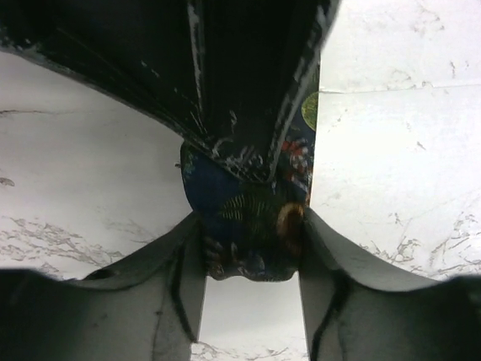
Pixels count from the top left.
how far is the hand from the dark leaf-and-shell-printed fabric necktie at (252, 220) at the finger tips
Give it in millimetres. Return JSON. -> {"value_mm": 30}
